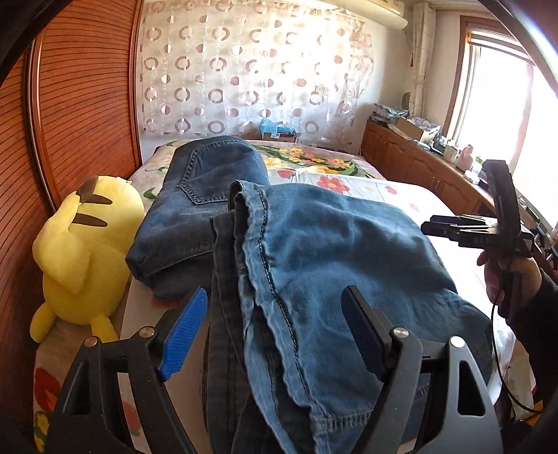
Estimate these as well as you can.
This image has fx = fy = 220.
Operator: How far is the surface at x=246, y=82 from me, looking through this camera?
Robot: It's roughly 149.0 centimeters from the lens.
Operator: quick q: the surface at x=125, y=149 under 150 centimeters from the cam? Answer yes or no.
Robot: yes
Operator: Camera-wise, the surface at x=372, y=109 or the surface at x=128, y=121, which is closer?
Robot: Going with the surface at x=128, y=121.
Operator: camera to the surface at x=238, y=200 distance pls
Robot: Looks like 15.2 centimeters.
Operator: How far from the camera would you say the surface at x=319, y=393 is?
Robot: It's about 10.7 centimeters away.
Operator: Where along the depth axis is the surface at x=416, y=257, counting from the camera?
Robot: 19.4 centimeters or so.
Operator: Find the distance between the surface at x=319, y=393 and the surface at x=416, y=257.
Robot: It's about 16.8 centimeters.
